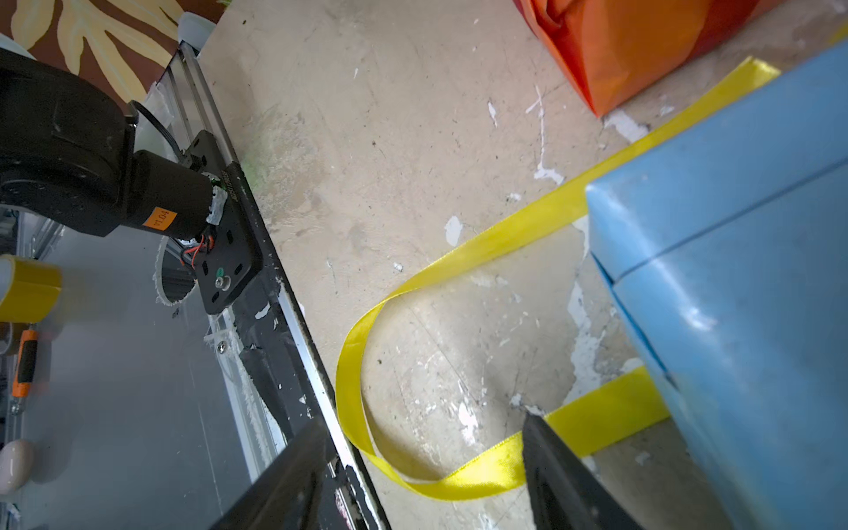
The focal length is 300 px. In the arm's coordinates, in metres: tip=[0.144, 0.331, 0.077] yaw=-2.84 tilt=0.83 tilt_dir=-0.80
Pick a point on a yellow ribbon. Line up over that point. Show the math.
Yellow ribbon: pixel (622, 407)
Going straight down, the gripper lands at: (483, 400)
Error right in the image ≈ 0.061 m
Error up in the image ≈ 0.002 m
Image right, in the arm's axes = (cos(yaw), sin(yaw)) = (cos(-2.84), sin(-2.84)) = (-0.955, -0.297)
Image up, in the arm's axes = (-sin(yaw), cos(yaw)) = (0.297, -0.955)
Move = error right × image right + error up × image up = 0.061 × (-0.955, -0.297) + 0.002 × (0.297, -0.955) = (-0.058, -0.020) m
Goal = tip + move = (0.144, 0.331) + (-0.058, -0.020) = (0.086, 0.311) m
Length of the move = √((-0.058)² + (-0.020)²) = 0.061 m
Lined up before moving (within 0.02 m)? 0.061 ≥ 0.02, so no
